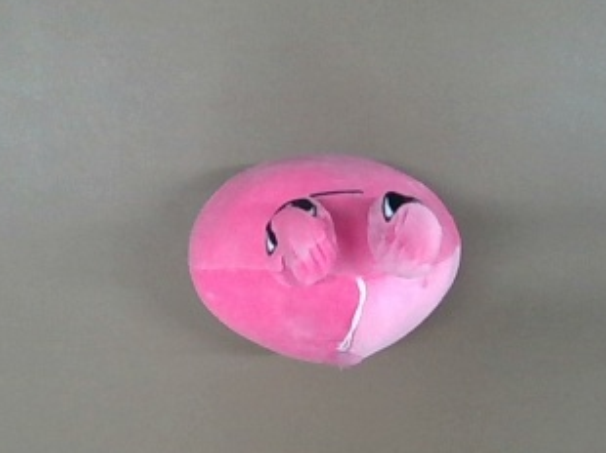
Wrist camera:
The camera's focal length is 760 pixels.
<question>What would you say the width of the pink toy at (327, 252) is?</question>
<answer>0.170 m</answer>
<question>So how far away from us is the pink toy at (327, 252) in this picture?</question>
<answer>0.426 m</answer>
